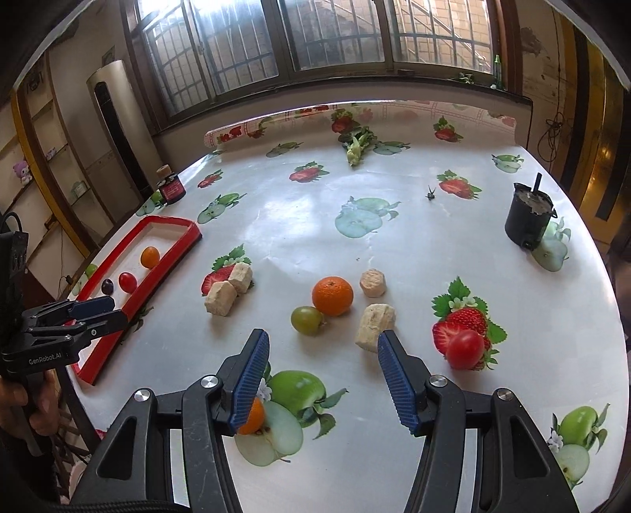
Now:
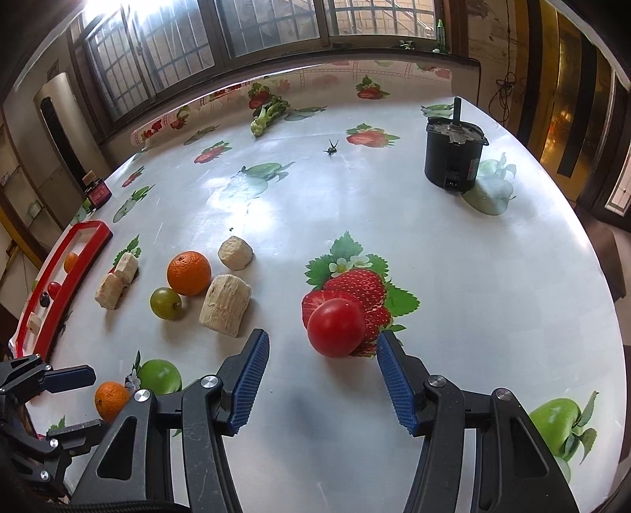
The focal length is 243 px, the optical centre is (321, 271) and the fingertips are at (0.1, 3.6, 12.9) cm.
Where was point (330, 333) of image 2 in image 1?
[467, 354]
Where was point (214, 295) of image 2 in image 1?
[376, 320]
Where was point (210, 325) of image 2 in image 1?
[369, 344]
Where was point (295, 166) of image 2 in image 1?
[403, 207]
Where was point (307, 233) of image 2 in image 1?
[425, 272]
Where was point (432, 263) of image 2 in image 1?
[514, 307]
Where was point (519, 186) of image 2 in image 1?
[572, 249]
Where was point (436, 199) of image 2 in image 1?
[515, 255]
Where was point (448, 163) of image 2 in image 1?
[526, 226]
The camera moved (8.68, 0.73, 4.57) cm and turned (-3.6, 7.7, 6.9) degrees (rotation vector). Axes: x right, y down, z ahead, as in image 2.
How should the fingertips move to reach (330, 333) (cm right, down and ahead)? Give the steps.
In image 1: (467, 354)
Lens distortion: too large to triangulate
Estimated depth ≈ 11.7 cm
Right of the camera = (x - centre x) · depth / focal length = (330 - 321) · 11.7 / 243 = 0.4 cm
Down from the camera = (y - centre y) · depth / focal length = (333 - 271) · 11.7 / 243 = 3.0 cm
Offset = (right, down, depth) - fingertips = (0.4, 3.0, 11.7) - (0.1, 3.6, 12.9) = (0.3, -0.6, -1.2) cm
Between the fingers? yes
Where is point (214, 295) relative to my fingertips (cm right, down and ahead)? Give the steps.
In image 1: (376, 320)
Lens distortion: too large to triangulate
Estimated depth ≈ 14.0 cm
Right of the camera ≈ -6.7 cm
Down from the camera ≈ 1.5 cm
Offset = (right, down, depth) - fingertips = (-6.7, 1.5, 14.0) - (0.1, 3.6, 12.9) = (-6.8, -2.1, 1.1) cm
Between the fingers? no
